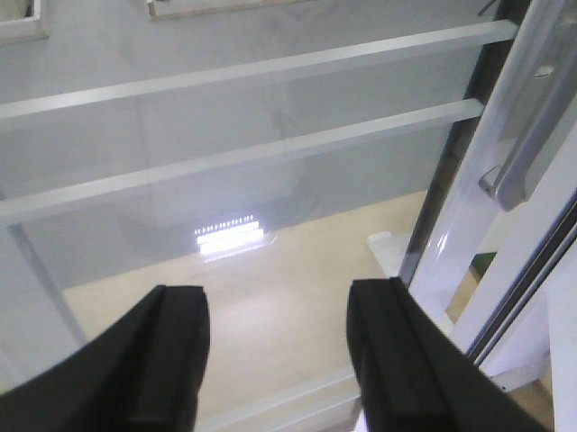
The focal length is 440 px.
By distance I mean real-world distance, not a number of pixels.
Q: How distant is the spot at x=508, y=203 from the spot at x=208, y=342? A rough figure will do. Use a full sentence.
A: Going straight from the spot at x=208, y=342 to the spot at x=508, y=203 covers 451 millimetres.
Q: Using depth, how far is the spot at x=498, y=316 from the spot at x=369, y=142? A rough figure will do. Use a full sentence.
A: The distance from the spot at x=498, y=316 to the spot at x=369, y=142 is 601 millimetres.
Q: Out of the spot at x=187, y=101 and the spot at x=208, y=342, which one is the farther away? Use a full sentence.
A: Between the spot at x=187, y=101 and the spot at x=208, y=342, the more distant from the lens is the spot at x=187, y=101.
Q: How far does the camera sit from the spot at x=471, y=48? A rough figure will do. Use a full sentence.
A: Along the camera's viewing axis, the spot at x=471, y=48 is 339 millimetres out.
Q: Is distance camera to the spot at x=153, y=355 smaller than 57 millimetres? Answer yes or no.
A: No
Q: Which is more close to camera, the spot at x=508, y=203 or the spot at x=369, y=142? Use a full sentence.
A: Of the spot at x=508, y=203 and the spot at x=369, y=142, the lower depth value goes to the spot at x=369, y=142.
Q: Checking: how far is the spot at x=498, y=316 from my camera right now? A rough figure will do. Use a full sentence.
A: As far as I can tell, the spot at x=498, y=316 is 812 millimetres from the camera.
